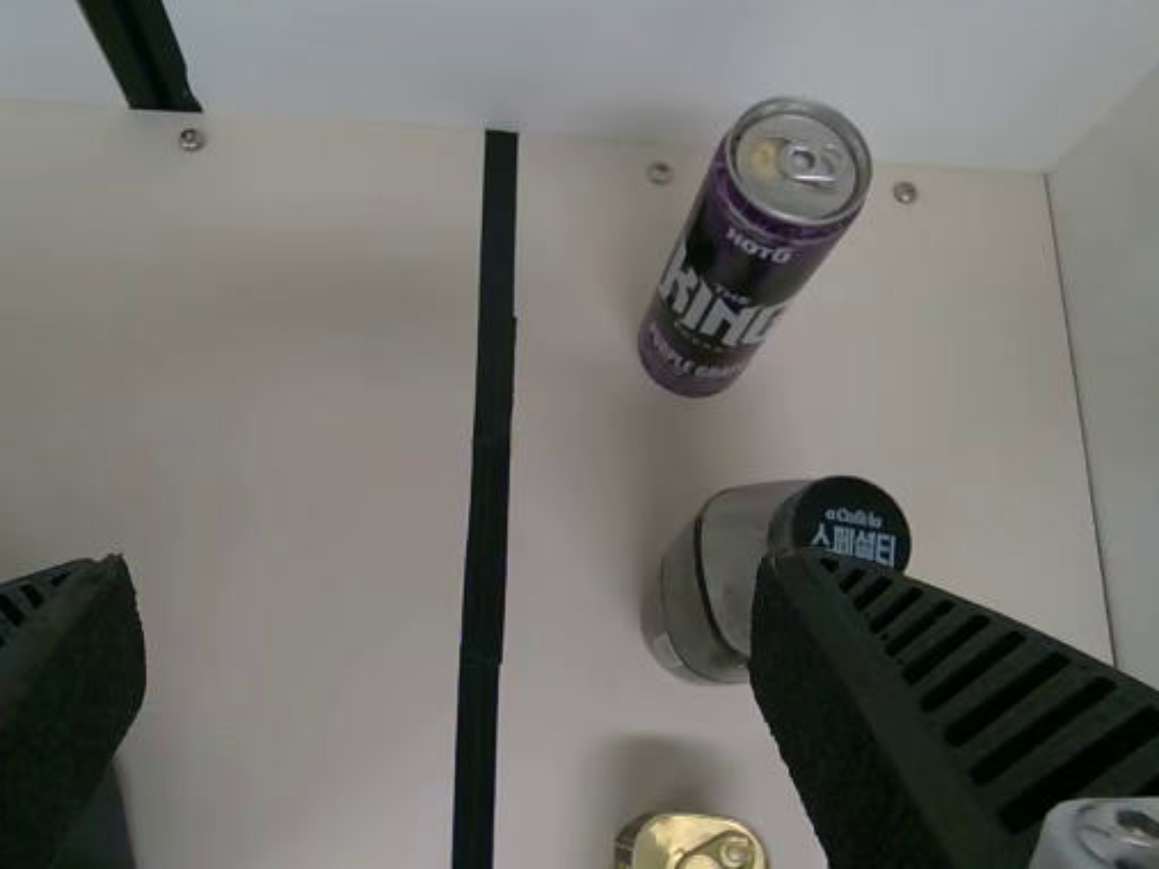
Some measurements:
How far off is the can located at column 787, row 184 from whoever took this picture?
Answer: Approximately 321 millimeters.
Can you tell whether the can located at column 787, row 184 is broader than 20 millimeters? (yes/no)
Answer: Yes.
